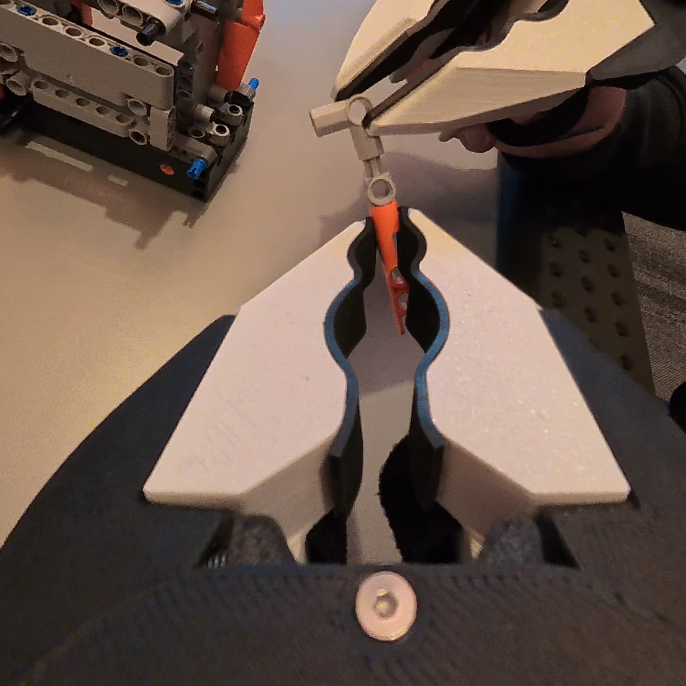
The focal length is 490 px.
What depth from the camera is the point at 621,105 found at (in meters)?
0.207

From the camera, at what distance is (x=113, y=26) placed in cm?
26.0

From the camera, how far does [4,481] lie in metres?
0.183

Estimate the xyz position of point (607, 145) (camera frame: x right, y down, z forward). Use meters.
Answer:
(0.158, -0.118, 0.262)

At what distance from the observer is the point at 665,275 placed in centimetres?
149.2

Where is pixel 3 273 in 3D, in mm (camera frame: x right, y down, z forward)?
(-132, -30, 205)

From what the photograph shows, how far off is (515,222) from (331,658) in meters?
0.281

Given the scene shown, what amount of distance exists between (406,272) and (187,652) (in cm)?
9.3

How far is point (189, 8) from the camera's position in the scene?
0.536ft

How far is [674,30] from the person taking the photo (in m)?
0.133

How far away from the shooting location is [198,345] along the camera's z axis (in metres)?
0.091

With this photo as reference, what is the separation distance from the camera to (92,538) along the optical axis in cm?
6.6

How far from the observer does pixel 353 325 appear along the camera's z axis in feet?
0.348

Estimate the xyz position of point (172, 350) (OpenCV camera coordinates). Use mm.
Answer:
(-69, 0, 214)
